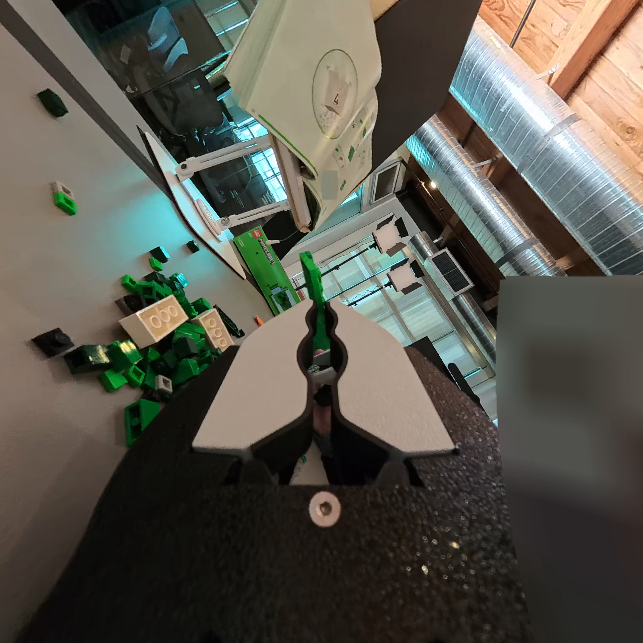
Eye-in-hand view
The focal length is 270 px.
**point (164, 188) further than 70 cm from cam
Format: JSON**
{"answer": false}

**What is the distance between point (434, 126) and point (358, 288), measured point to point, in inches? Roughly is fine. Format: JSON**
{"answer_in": 100}

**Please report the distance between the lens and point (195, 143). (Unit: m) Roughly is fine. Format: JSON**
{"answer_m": 2.94}

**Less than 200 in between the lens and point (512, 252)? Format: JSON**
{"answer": true}

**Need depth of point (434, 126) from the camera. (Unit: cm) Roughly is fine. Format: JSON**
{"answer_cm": 288}

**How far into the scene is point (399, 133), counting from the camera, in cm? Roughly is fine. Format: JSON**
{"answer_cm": 58}

